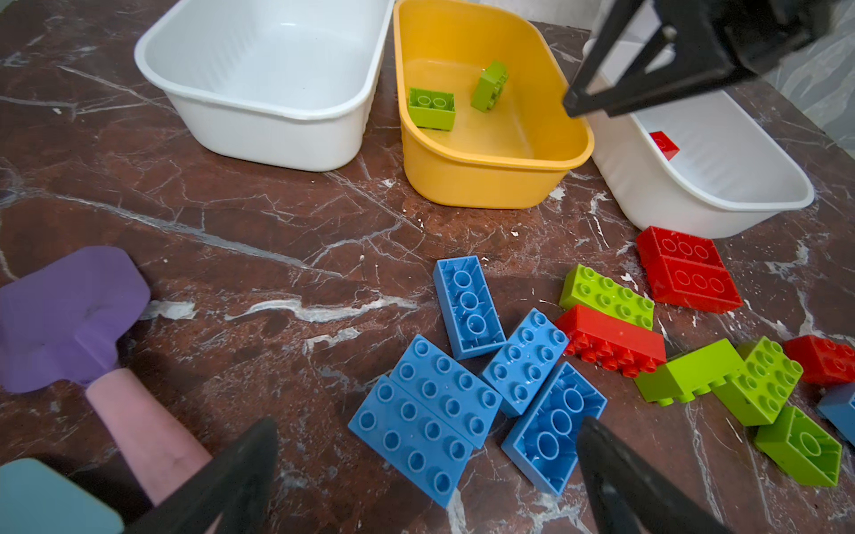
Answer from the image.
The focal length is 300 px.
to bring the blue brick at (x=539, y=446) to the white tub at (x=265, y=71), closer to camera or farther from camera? farther
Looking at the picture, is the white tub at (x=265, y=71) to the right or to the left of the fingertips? left
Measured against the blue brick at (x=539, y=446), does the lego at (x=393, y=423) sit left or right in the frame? left
